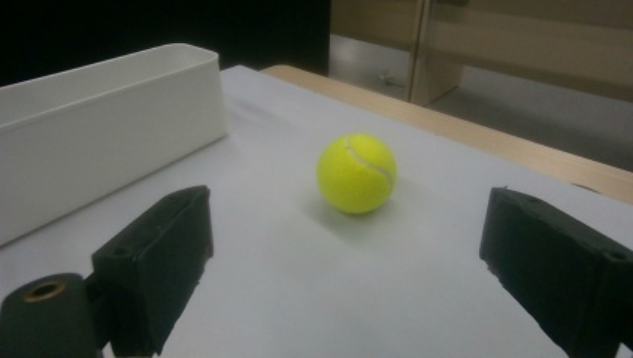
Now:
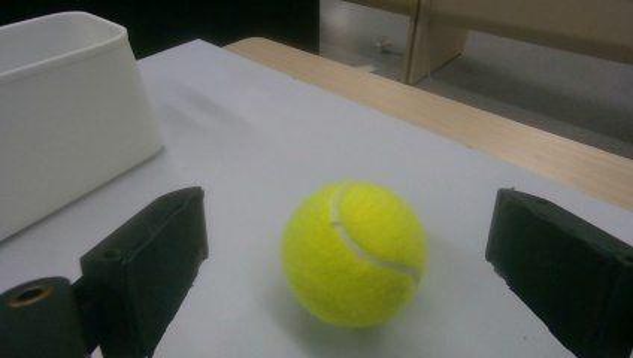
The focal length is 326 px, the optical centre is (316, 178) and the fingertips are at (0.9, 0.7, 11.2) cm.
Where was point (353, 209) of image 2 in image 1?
[357, 141]
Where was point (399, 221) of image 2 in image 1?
[381, 149]
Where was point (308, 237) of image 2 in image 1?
[333, 156]
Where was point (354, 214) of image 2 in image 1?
[357, 143]
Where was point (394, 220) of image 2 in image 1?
[378, 148]
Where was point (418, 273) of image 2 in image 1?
[391, 177]
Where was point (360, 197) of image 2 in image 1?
[360, 137]
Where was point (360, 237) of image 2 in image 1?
[360, 153]
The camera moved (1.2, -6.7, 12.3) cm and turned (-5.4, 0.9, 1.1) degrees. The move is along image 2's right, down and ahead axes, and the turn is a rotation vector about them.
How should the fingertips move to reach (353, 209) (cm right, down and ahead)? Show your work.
In image 1: (357, 141)
Lens distortion: small
With the camera's turn undone = (357, 141) rotated by (5.4, -0.9, -1.1) degrees = (351, 109)
Parallax in y = 109 - 209 = -100 px
Pixels from centre = 109 - 178 = -69 px
Depth = (focal length * move down - pixels from centre * move ahead) / parallax = (326 * (-6.7) - (-69) * 12.3) / (-100) = (-2184.2 - (-848.7)) / (-100) = -1335.5 / (-100) = 13.4 cm
Right of the camera = (x - centre x) * depth / focal length = (353 - 316) * 13.4 / 326 = 1.5 cm
Down from the camera = (y - centre y) * depth / focal length = (209 - 178) * 13.4 / 326 = 1.3 cm
From the fingertips = (right, down, depth) - fingertips = (1.5, 1.3, 13.4) - (0.9, 0.7, 11.2) = (0.6, 0.6, 2.2) cm
Between the fingers? no
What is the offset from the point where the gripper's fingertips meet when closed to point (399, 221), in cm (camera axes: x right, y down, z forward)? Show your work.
In image 1: (381, 149)
Lens distortion: small
With the camera's turn undone = (381, 149) rotated by (5.4, -0.9, -1.1) degrees = (376, 117)
Parallax in y = 117 - 221 = -104 px
Pixels from centre = 117 - 178 = -61 px
Depth = (focal length * move down - pixels from centre * move ahead) / parallax = (326 * (-6.7) - (-61) * 12.3) / (-104) = (-2184.2 - (-750.3)) / (-104) = -1433.9 / (-104) = 13.8 cm
Right of the camera = (x - centre x) * depth / focal length = (399 - 316) * 13.8 / 326 = 3.5 cm
Down from the camera = (y - centre y) * depth / focal length = (221 - 178) * 13.8 / 326 = 1.8 cm
From the fingertips = (right, down, depth) - fingertips = (3.5, 1.8, 13.8) - (0.9, 0.7, 11.2) = (2.6, 1.1, 2.6) cm
Between the fingers? no
